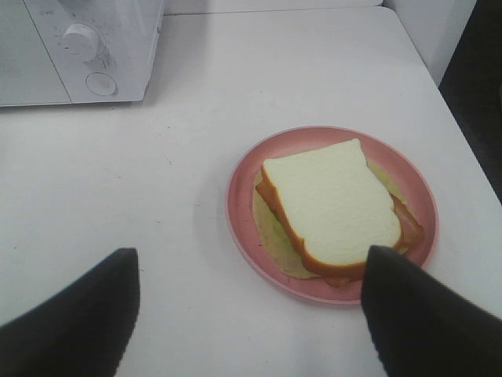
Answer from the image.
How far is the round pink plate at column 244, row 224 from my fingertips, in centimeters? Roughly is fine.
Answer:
28cm
